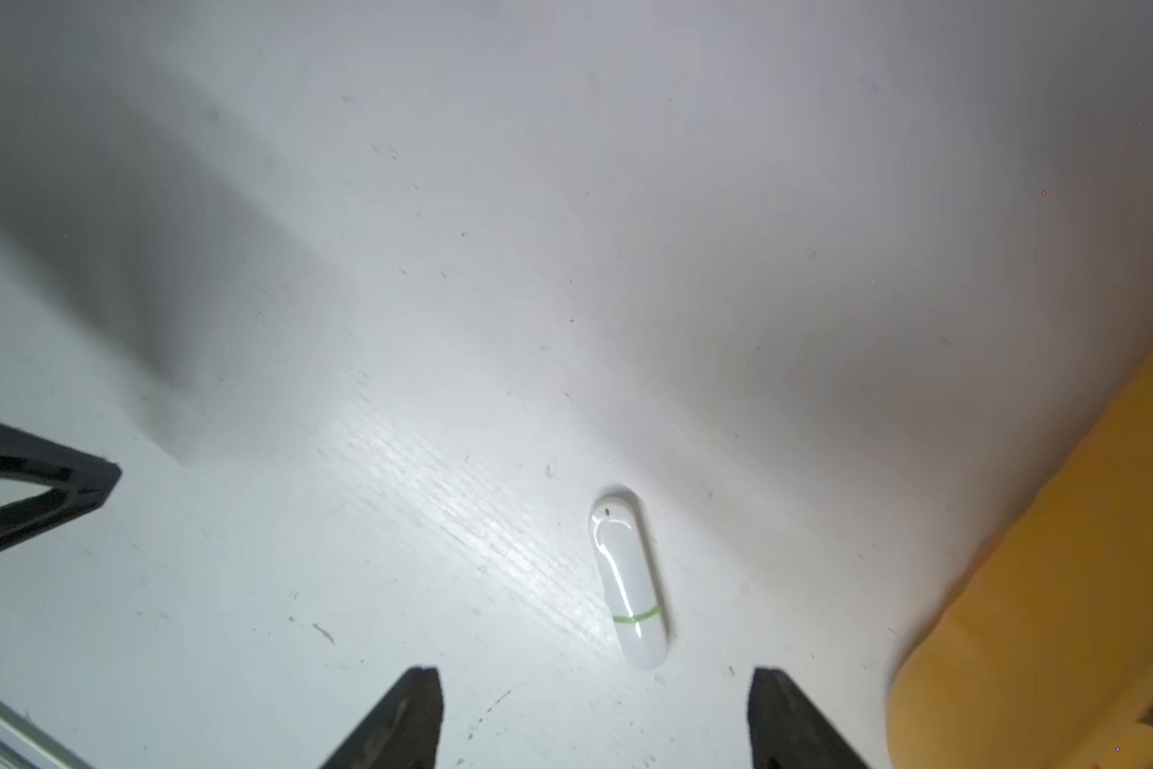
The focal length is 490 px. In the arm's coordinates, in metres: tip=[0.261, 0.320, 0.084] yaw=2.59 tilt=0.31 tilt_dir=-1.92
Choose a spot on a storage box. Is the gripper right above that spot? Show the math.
Storage box: pixel (1096, 549)
Where the gripper would land: (596, 540)
Error right in the image ≈ 0.126 m
Error up in the image ≈ 0.015 m
Image right, in the arm's axes = (cos(yaw), sin(yaw)) = (cos(2.59), sin(2.59)) = (-0.852, 0.524)
Image up, in the arm's axes = (-sin(yaw), cos(yaw)) = (-0.524, -0.852)
Move = error right × image right + error up × image up = 0.126 × (-0.852, 0.524) + 0.015 × (-0.524, -0.852) = (-0.115, 0.053) m
Goal = tip + move = (0.261, 0.320) + (-0.115, 0.053) = (0.146, 0.373) m
Distance to move = √((-0.115)² + 0.053²) = 0.127 m
Lined up (within 0.02 m)? 0.127 ≥ 0.02, so no
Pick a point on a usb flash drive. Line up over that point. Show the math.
Usb flash drive: pixel (627, 580)
Where the gripper would land: (596, 540)
Error right in the image ≈ 0.010 m
Error up in the image ≈ -0.013 m
Image right, in the arm's axes = (cos(yaw), sin(yaw)) = (cos(2.59), sin(2.59)) = (-0.852, 0.524)
Image up, in the arm's axes = (-sin(yaw), cos(yaw)) = (-0.524, -0.852)
Move = error right × image right + error up × image up = 0.010 × (-0.852, 0.524) + (-0.013) × (-0.524, -0.852) = (-0.002, 0.016) m
Goal = tip + move = (0.261, 0.320) + (-0.002, 0.016) = (0.259, 0.336) m
Distance to move = √((-0.002)² + 0.016²) = 0.016 m
Already lined up (within 0.02 m)? 0.016 < 0.02, so yes
